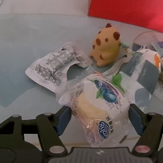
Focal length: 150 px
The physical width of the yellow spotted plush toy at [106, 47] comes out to two inches.
